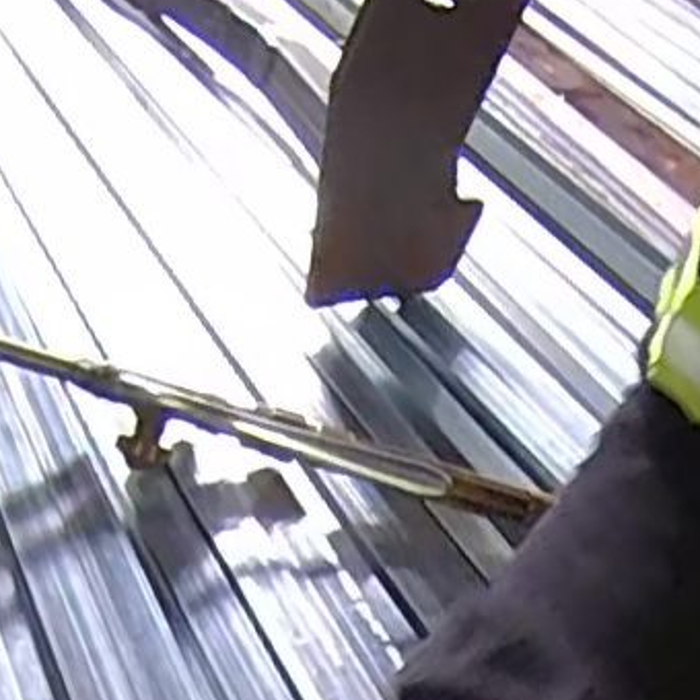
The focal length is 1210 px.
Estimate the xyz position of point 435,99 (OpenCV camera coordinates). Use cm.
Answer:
(5.4, -15.8, 75.5)

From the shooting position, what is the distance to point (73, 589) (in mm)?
595

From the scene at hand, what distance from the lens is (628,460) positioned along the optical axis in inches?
16.16

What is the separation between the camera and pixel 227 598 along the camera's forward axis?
59.0 centimetres

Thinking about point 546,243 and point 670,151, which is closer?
point 546,243

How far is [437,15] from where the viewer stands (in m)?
0.706

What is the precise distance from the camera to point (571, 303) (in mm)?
1220

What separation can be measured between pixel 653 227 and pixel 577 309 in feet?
3.847

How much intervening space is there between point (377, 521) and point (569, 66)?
1.867 m

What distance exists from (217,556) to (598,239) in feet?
5.895

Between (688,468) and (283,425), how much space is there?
0.272 m

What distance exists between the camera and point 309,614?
22.84 inches

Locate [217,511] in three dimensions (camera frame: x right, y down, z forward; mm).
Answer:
(-69, 84, 651)

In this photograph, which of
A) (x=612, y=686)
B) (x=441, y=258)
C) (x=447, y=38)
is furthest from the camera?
(x=441, y=258)

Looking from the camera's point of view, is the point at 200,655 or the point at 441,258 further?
the point at 441,258

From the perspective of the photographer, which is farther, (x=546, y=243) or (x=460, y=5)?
(x=546, y=243)

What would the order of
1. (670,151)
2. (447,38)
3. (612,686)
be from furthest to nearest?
1. (670,151)
2. (447,38)
3. (612,686)

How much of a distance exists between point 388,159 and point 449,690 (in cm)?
45.6

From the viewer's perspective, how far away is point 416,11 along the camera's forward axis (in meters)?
0.689

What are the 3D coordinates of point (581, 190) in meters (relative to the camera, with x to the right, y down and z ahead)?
(0.457, -0.315, 2.350)

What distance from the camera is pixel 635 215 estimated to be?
7.609 feet

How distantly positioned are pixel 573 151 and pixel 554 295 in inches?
48.66

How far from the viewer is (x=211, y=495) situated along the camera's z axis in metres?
0.653
